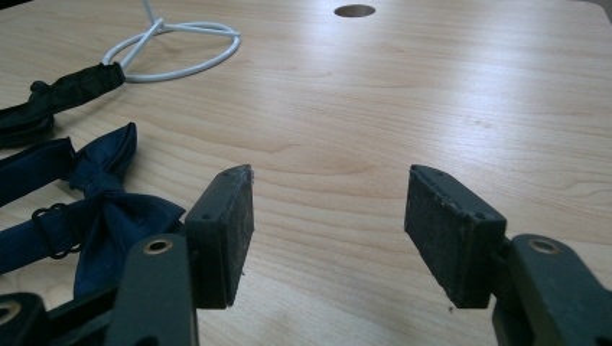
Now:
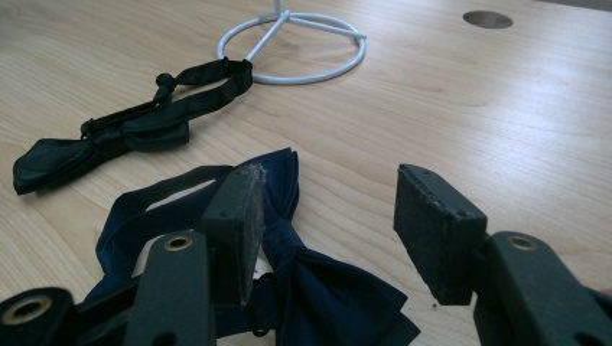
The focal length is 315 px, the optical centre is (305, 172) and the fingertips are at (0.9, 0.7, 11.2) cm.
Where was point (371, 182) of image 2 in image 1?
[208, 143]
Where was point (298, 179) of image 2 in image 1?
[132, 145]
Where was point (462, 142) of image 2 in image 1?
[302, 104]
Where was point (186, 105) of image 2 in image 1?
[49, 103]
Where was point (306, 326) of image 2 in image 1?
[111, 254]
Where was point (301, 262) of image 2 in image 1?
[108, 200]
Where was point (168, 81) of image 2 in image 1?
[41, 87]
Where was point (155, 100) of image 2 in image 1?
[27, 103]
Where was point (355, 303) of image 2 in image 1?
[148, 224]
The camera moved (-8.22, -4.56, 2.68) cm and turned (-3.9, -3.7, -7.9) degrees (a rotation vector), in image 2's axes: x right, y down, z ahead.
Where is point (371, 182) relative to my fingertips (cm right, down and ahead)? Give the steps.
In image 1: (208, 143)
Lens distortion: small
With the camera's turn undone = (208, 143) rotated by (3.9, 3.7, 7.9) degrees = (235, 110)
Disparity in x = 235 - 371 = -136 px
Pixels from centre = 235 - 305 = -70 px
Depth = (focal length * move right - pixels from centre * move ahead) / disparity = (315 * (-8.22) - (-70) * 2.68) / (-136) = (-2589.3 - (-187.6)) / (-136) = -2401.7 / (-136) = 17.7 cm
Right of the camera = (x - centre x) * depth / focal length = (371 - 305) * 17.7 / 315 = 3.7 cm
Down from the camera = (y - centre y) * depth / focal length = (182 - 172) * 17.7 / 315 = 0.6 cm
Offset = (right, down, depth) - fingertips = (3.7, 0.6, 17.7) - (0.9, 0.7, 11.2) = (2.8, -0.1, 6.5) cm
Is that point where the fingertips would close? no
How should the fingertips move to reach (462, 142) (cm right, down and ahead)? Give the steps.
In image 1: (302, 104)
Lens distortion: small
With the camera's turn undone = (302, 104) rotated by (3.9, 3.7, 7.9) degrees = (333, 83)
Disparity in x = 333 - 462 = -129 px
Pixels from centre = 333 - 305 = 28 px
Depth = (focal length * move right - pixels from centre * move ahead) / disparity = (315 * (-8.22) - 28 * 2.68) / (-129) = (-2589.3 - 75.04) / (-129) = -2664.34 / (-129) = 20.7 cm
Right of the camera = (x - centre x) * depth / focal length = (462 - 305) * 20.7 / 315 = 10.3 cm
Down from the camera = (y - centre y) * depth / focal length = (142 - 172) * 20.7 / 315 = -2.0 cm
Offset = (right, down, depth) - fingertips = (10.3, -2.0, 20.7) - (0.9, 0.7, 11.2) = (9.4, -2.7, 9.5) cm
Is that point where the fingertips would close? no
